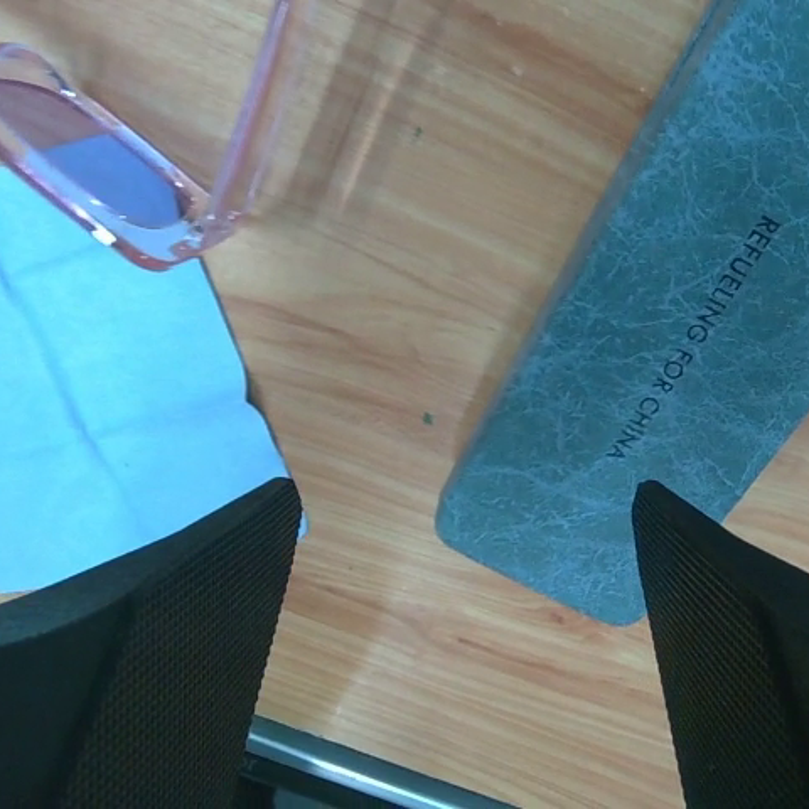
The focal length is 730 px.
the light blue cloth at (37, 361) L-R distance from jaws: 13.6 cm left.
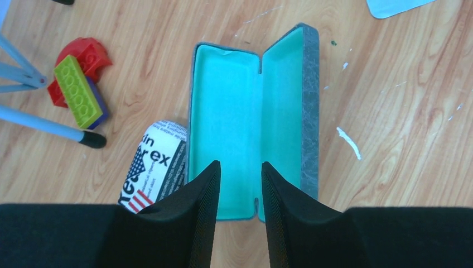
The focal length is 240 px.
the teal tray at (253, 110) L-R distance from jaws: 1.1 cm right.
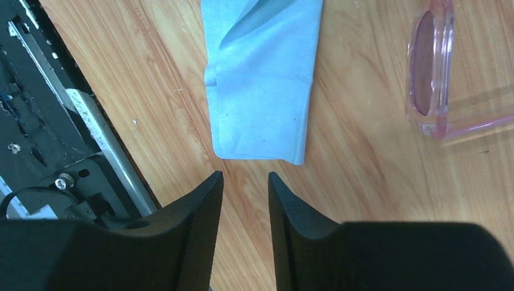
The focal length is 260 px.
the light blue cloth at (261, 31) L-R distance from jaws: 1.0 cm right.
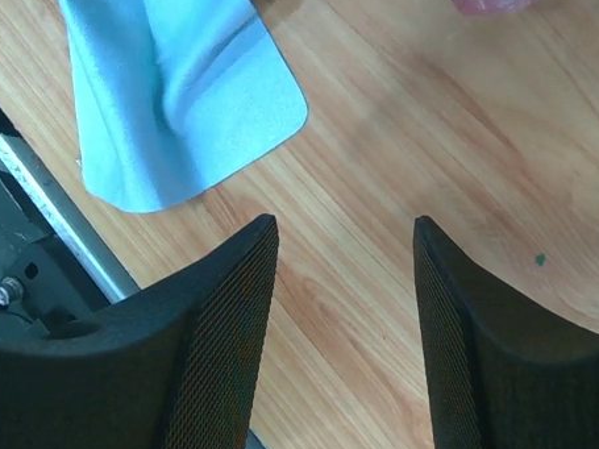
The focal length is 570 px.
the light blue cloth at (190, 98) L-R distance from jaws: 6.0 cm left.
